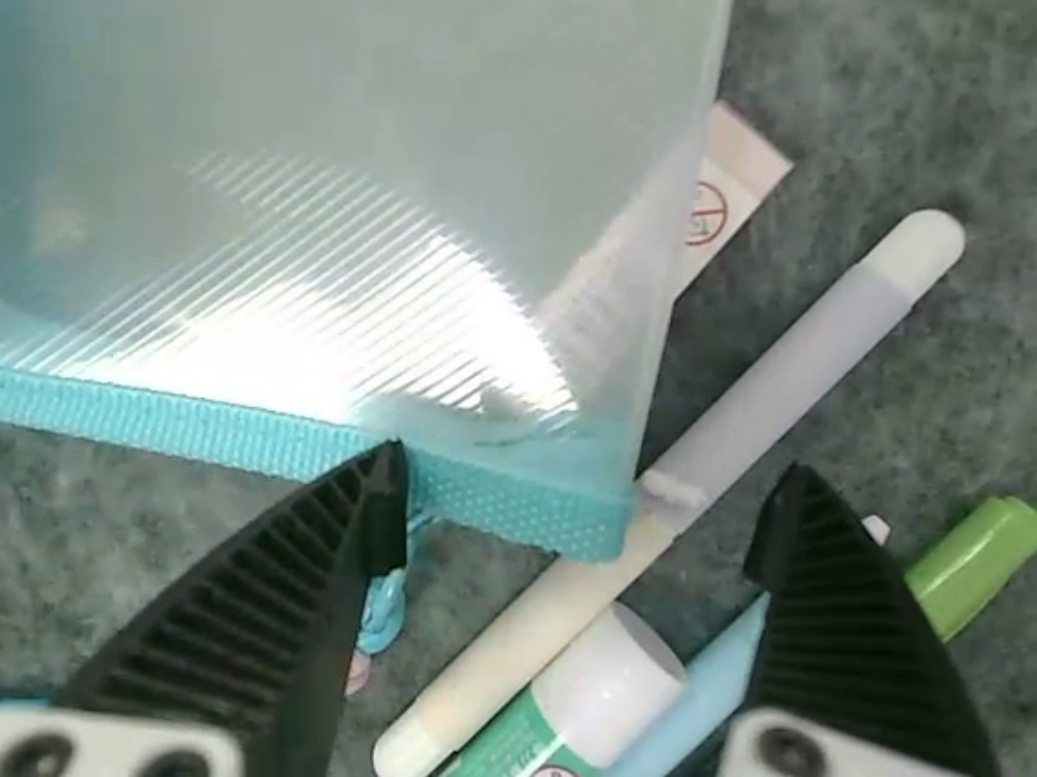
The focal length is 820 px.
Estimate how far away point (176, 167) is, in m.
0.141
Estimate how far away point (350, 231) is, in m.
0.143
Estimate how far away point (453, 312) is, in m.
0.145
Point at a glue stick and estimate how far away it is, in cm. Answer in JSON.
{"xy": [600, 697], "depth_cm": 14.4}
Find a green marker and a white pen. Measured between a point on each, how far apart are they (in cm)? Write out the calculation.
Green marker: at (964, 567), depth ≈ 15.1 cm
White pen: at (744, 448), depth ≈ 14.4 cm
Gap across the image ≈ 4.8 cm
Depth gap = 15.1 - 14.4 = 0.7 cm
Total distance = sqrt(gap across the image^2 + depth gap^2) = sqrt(4.8^2 + 0.7^2) = 4.9 cm
